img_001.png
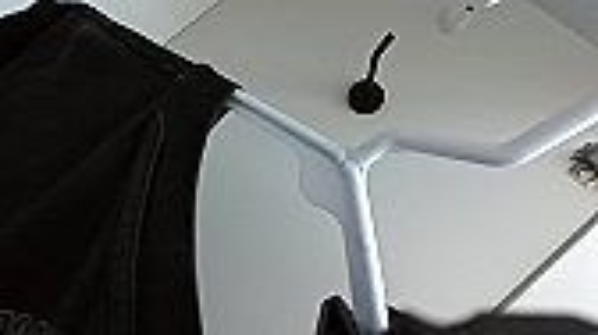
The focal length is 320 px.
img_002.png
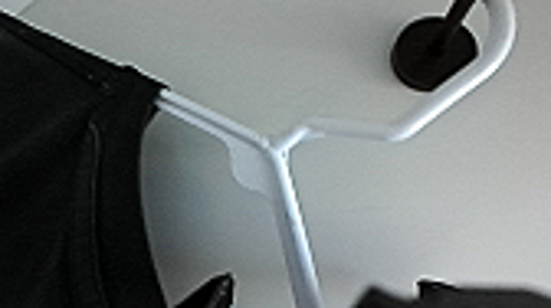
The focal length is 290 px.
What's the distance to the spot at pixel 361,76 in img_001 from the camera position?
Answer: I'd estimate 16.6 inches.
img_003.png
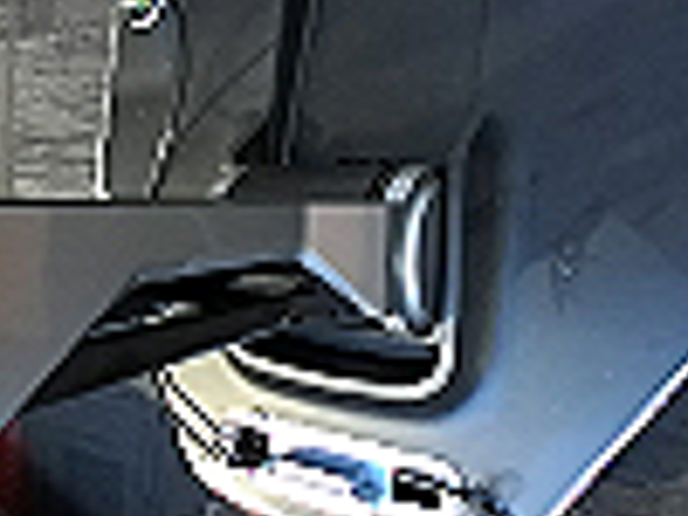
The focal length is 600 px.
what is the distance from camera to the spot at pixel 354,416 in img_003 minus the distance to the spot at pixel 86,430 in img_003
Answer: Depth difference is -27.9 inches.
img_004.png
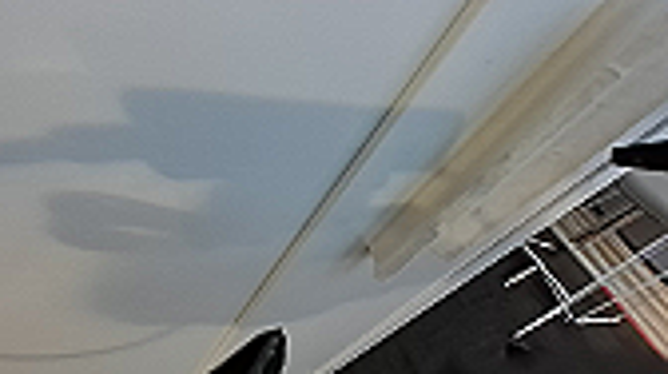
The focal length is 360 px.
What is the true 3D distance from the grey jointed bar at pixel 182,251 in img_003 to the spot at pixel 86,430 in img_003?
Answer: approx 43.6 inches
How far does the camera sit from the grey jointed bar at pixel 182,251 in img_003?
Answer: Depth: 9.8 inches.
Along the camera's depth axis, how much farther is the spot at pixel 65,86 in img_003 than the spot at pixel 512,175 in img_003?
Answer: It's 26.1 inches farther away.
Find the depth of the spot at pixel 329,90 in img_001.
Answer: Close to 16.6 inches.
